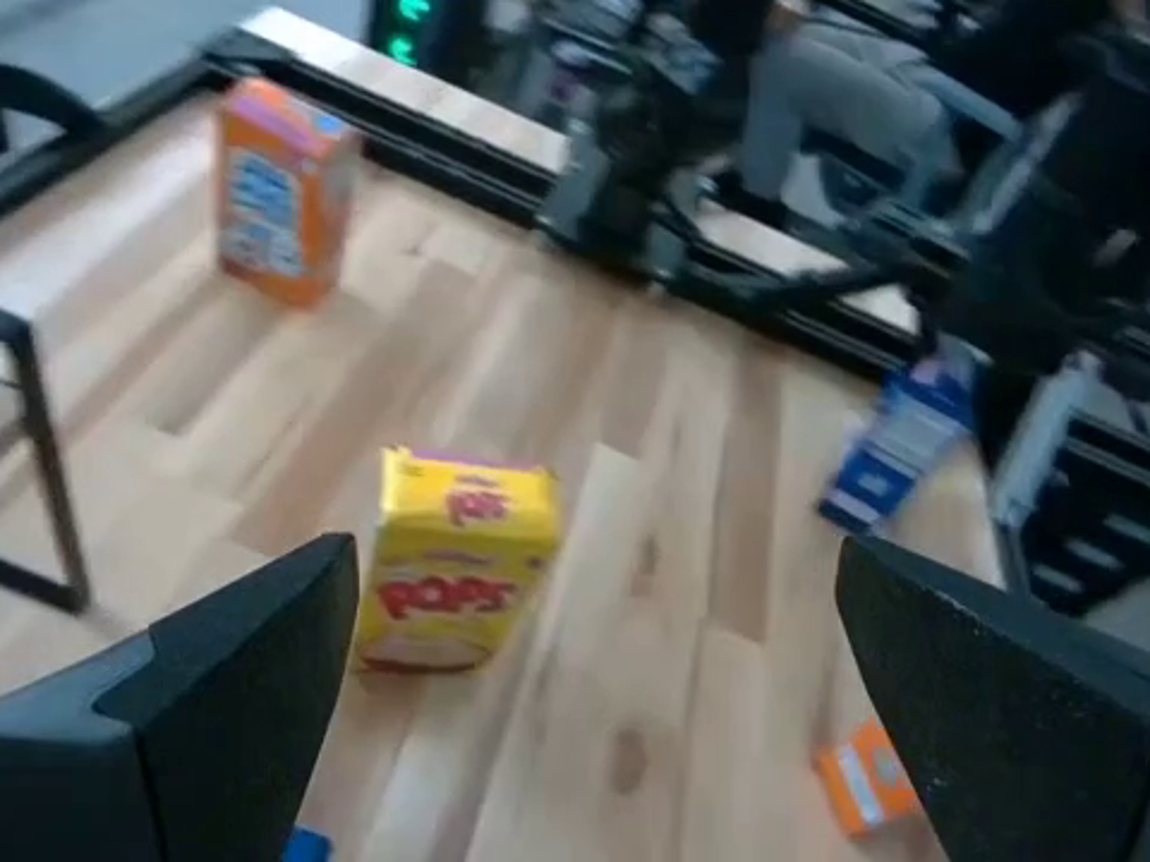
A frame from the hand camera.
The estimate for the length of the orange box located at (288, 152) is 12.7cm.
The yellow cereal box located at (465, 549) has a width of 6.9cm.
The width of the orange box located at (288, 152) is 8.0cm.
